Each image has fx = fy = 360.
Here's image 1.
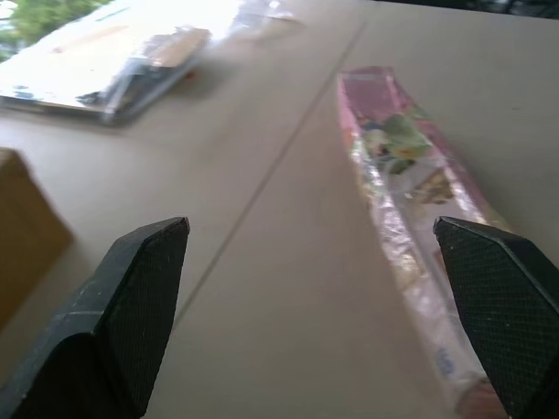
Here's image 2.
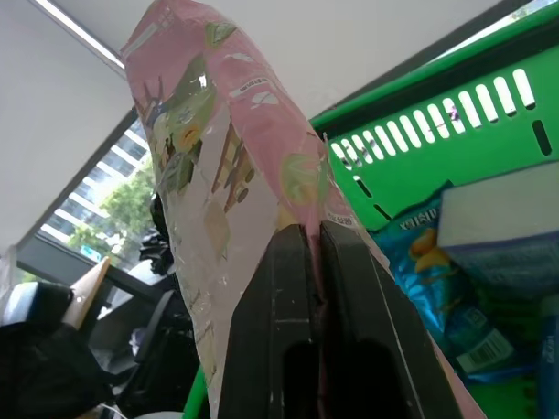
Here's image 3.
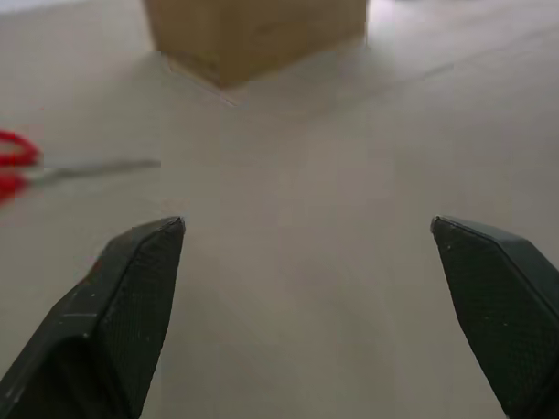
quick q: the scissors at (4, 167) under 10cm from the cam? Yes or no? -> No
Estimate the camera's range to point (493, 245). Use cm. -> 7.4
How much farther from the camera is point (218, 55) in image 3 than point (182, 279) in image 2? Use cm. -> 16.6
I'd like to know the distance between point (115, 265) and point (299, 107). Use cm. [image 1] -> 36.7
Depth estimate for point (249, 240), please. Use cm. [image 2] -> 11.6
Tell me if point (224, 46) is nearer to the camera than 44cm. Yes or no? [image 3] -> Yes
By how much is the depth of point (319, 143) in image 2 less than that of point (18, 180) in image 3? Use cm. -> 12.0
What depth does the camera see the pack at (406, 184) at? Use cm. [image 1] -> 23.4
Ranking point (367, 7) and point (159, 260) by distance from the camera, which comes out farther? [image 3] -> point (367, 7)
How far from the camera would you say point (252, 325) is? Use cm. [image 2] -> 6.5
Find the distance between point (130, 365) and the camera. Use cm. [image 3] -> 6.4
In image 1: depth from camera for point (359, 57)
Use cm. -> 50.0
